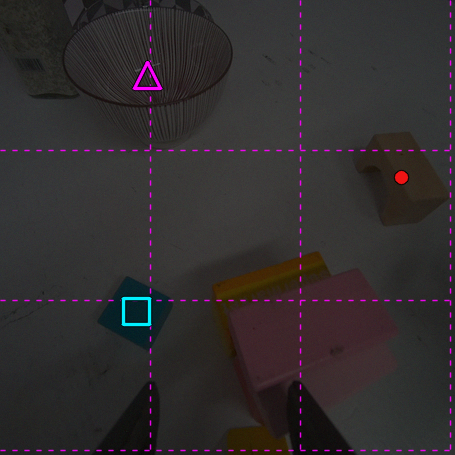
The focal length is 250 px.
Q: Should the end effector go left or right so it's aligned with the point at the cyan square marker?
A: Left.
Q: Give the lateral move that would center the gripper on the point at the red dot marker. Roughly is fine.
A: Right: 13 centimetres.
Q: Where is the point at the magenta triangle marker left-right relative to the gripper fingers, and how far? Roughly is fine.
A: Left: 6 centimetres.
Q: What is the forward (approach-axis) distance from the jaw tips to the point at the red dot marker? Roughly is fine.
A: 11 centimetres.
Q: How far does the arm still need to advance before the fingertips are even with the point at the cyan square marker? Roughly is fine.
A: 5 centimetres.
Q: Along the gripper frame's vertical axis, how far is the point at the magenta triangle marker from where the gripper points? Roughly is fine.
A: Up: 12 centimetres.
